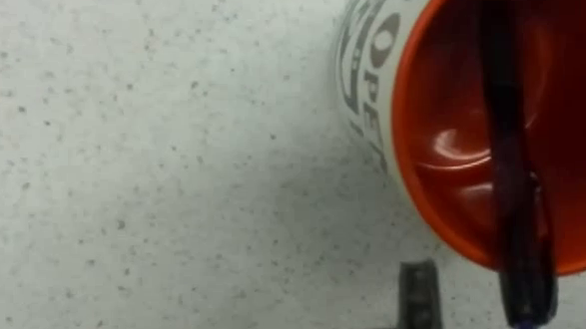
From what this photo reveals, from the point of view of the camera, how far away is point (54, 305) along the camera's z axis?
26.6 centimetres

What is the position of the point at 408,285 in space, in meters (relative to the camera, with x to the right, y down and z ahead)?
(0.024, 0.025, 0.149)

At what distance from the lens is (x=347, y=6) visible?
0.249m

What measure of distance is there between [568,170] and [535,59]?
2.05 inches

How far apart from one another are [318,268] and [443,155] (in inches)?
2.49

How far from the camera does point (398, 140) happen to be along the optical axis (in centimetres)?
16.4

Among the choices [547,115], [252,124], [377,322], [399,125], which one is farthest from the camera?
[377,322]

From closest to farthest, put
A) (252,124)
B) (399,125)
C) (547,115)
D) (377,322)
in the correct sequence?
(399,125) < (547,115) < (252,124) < (377,322)

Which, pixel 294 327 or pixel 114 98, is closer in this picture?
pixel 114 98

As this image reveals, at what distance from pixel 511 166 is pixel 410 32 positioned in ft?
0.168

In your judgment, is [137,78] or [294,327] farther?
[294,327]

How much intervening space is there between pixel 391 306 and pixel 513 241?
4.45 inches

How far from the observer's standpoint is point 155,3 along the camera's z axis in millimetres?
248

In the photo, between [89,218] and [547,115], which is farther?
[89,218]

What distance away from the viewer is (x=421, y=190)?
0.167 metres

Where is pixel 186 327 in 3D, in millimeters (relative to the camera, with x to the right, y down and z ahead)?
(-38, 60, 272)

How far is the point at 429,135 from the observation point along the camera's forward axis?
25.1 cm

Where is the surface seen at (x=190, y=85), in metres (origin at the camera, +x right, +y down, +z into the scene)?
(-0.033, -0.026, 0.254)

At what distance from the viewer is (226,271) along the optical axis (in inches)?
10.59

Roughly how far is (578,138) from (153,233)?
0.147m

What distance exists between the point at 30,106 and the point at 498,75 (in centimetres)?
14.9

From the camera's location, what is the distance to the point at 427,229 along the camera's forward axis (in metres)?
0.273

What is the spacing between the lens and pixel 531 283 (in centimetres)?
16.3
